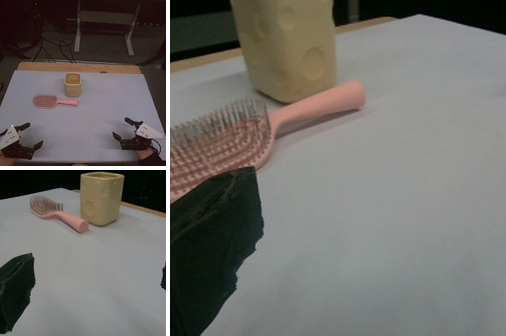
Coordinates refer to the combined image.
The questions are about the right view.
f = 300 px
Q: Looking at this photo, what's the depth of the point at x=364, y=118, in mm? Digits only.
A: 319
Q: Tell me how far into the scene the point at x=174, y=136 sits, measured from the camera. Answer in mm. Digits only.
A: 269
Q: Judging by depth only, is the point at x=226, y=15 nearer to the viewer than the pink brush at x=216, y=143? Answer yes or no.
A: No
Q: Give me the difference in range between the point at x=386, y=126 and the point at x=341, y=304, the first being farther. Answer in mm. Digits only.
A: 140
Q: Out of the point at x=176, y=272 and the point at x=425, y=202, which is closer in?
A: point at x=176, y=272
